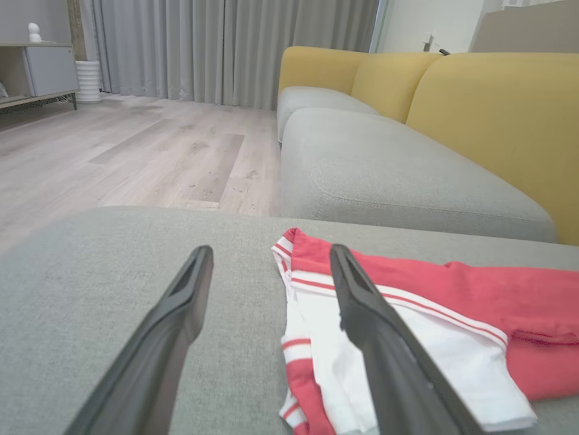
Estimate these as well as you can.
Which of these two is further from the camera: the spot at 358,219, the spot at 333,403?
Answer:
The spot at 358,219.
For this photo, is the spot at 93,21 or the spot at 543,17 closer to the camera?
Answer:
The spot at 543,17.
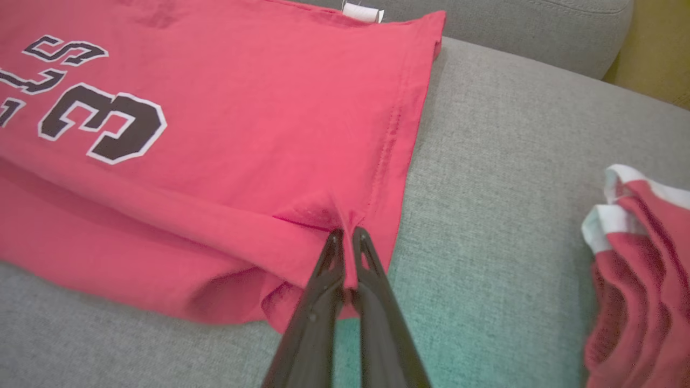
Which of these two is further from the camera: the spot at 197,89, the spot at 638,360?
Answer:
The spot at 197,89.
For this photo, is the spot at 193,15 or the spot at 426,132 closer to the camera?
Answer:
The spot at 426,132.
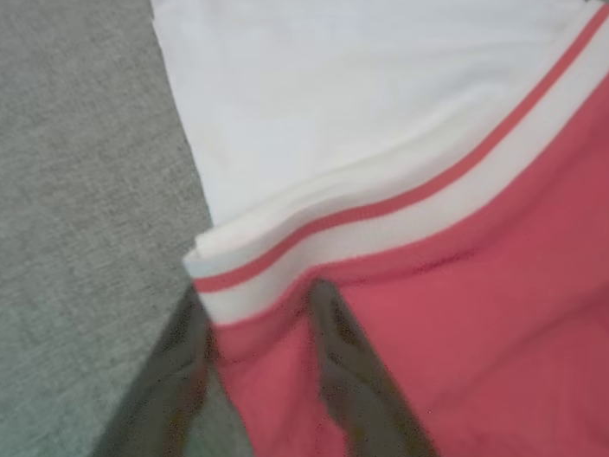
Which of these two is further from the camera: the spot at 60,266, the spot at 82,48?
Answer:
The spot at 82,48.
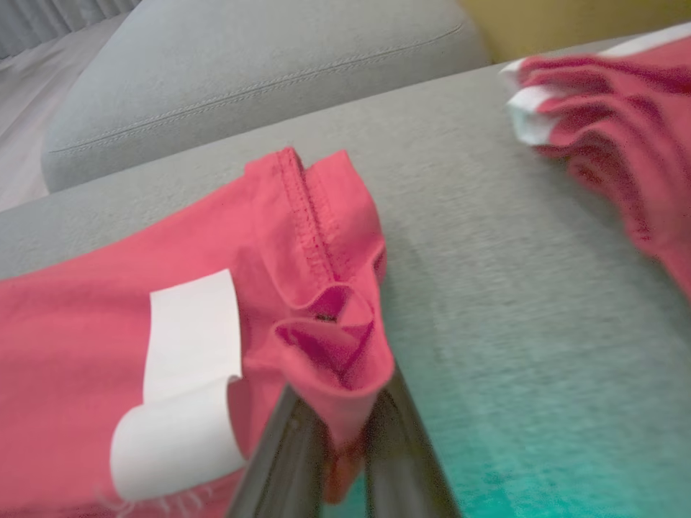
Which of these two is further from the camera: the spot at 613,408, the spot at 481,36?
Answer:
The spot at 481,36.
